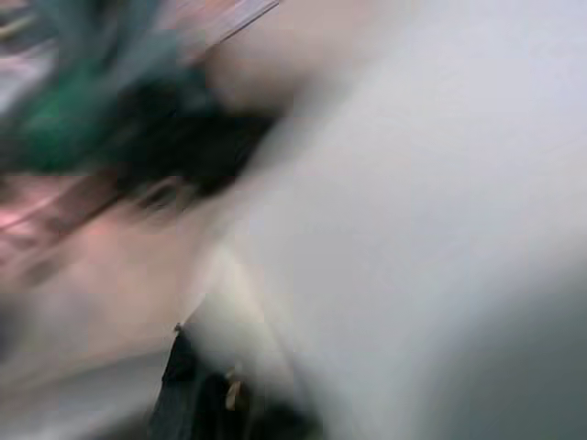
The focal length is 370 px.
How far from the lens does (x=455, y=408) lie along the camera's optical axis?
0.429 ft

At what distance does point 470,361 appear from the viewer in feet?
0.512

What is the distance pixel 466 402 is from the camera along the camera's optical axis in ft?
0.453

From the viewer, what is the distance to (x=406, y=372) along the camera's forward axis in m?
0.139

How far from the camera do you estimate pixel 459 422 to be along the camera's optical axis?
0.433 ft

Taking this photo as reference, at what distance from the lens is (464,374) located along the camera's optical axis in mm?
142

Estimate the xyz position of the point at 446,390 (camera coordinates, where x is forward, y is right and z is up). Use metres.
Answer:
(0.133, 0.056, -0.064)

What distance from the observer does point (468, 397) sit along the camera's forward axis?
0.463 ft

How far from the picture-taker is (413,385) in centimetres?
13.6

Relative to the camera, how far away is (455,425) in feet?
0.427
